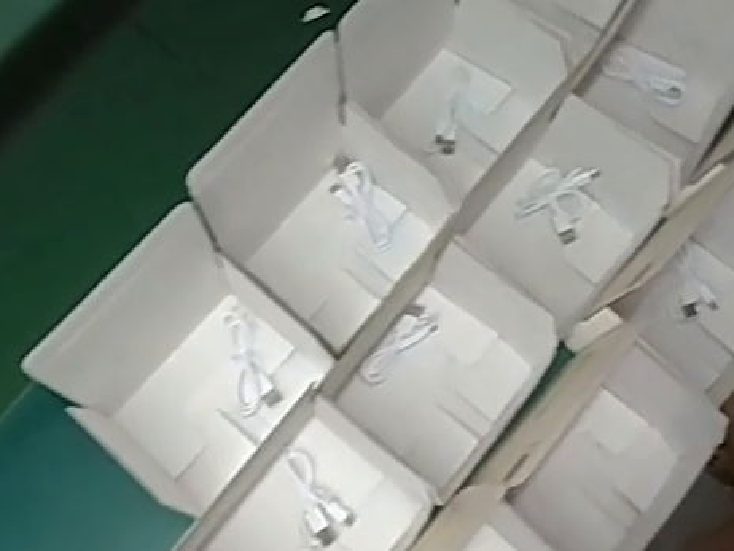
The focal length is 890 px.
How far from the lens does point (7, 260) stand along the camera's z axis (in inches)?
32.90

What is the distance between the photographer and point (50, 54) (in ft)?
2.759

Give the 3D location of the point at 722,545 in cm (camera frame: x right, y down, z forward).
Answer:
(56.2, 42.8, 142.9)

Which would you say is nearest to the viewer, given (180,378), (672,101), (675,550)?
(180,378)

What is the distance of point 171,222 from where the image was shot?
0.558 m

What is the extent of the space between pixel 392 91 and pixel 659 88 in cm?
26.0

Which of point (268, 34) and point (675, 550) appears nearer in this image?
point (268, 34)

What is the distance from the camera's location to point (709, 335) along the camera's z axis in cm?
73.6

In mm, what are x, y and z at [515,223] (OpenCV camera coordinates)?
(125, -44, 759)

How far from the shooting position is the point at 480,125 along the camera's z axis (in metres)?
0.779

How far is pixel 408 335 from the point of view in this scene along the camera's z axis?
72.6 cm

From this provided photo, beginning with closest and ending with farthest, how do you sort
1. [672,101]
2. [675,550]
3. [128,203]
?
[672,101] → [128,203] → [675,550]

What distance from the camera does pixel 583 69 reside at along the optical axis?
2.622ft

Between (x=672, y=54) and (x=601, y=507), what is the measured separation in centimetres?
39.3

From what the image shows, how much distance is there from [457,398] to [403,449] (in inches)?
2.33

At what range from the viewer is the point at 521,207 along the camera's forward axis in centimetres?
75.6

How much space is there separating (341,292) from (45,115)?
35.9 centimetres

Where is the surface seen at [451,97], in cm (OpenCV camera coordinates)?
(7.3, -15.3, 77.4)

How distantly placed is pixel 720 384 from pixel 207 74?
539 millimetres

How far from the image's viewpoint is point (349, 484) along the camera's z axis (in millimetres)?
689

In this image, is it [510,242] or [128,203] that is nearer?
[510,242]

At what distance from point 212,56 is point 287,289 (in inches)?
10.73

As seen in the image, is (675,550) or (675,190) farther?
(675,550)
